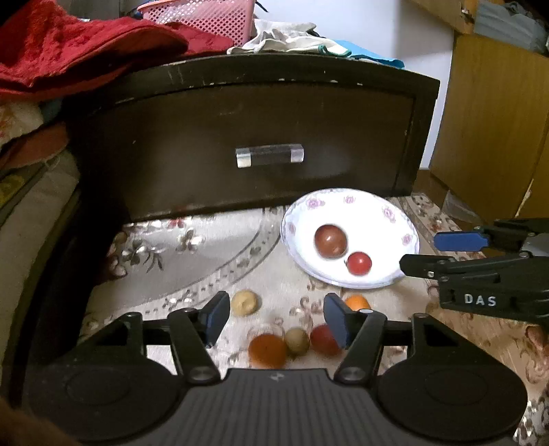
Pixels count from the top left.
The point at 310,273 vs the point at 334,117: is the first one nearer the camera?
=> yes
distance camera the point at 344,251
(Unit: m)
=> 0.302 m
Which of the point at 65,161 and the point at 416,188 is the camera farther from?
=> the point at 416,188
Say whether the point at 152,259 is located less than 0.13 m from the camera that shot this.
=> no
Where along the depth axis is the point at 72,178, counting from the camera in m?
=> 0.266 m
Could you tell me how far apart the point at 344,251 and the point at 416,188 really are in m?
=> 0.828 m
